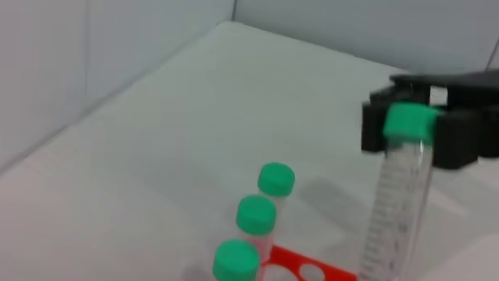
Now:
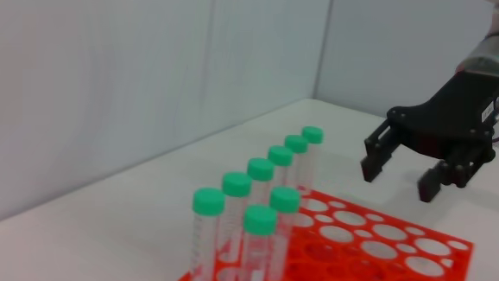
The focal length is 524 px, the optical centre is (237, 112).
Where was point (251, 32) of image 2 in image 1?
out of view
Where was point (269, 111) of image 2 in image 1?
[180, 48]
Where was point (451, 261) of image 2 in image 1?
out of view
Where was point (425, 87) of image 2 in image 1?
[371, 8]
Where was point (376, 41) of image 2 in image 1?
out of view
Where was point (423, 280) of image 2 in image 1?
out of view
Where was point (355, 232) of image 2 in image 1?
out of view
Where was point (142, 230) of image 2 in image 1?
out of view
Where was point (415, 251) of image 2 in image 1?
out of view
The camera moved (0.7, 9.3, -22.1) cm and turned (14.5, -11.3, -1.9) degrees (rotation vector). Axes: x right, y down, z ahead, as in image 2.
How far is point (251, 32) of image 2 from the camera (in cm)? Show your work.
In image 1: out of view, so can't triangulate
Estimated depth ≈ 78.0 cm
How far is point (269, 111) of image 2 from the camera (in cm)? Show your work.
In image 1: (180, 48)
Lens distortion: small
Without the rotation = (180, 48) rotated by (-14.5, 11.3, 1.9) degrees = (284, 182)
Parallax in y = 182 − 111 = 71 px
Pixels from centre = 182 − 112 = 70 px
Depth = (focal length × move down − pixels from centre × move ahead) / parallax = (524 × 9.3 − 70 × (-22.1)) / 71 = (4873.2 − (-1547)) / 71 = 6420.2 / 71 = 90.4 cm
